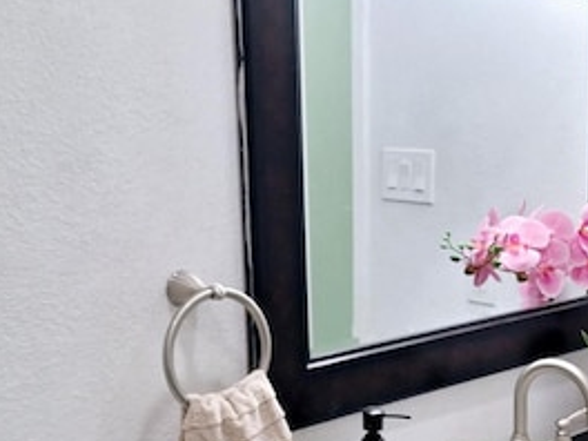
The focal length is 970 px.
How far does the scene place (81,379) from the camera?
1.07 m

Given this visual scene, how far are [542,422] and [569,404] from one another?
7 cm

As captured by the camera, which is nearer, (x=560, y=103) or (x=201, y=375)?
(x=201, y=375)

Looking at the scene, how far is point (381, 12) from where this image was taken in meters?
1.35

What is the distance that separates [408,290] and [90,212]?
1.77 feet

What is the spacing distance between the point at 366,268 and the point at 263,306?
204 mm

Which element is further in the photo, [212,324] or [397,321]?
[397,321]

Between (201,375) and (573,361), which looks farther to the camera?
(573,361)

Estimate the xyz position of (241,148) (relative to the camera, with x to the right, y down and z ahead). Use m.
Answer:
(-0.06, -0.09, 1.20)

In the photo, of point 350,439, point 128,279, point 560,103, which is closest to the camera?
point 128,279

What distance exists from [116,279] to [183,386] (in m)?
0.16

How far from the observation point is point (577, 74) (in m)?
1.63

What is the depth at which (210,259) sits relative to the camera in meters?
1.18

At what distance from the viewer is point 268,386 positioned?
114 centimetres

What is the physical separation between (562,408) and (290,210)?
0.71 metres

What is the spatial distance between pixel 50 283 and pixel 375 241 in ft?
1.64

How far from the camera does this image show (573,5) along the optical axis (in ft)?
5.26

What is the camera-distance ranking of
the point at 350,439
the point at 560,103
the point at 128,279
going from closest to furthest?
the point at 128,279
the point at 350,439
the point at 560,103

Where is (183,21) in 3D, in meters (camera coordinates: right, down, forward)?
(-0.13, -0.23, 1.14)

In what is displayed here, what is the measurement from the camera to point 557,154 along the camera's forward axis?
5.31ft

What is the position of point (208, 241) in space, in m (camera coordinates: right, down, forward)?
(-0.10, 0.03, 1.18)

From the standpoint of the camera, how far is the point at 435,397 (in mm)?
1437

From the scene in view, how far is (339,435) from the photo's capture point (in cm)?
131
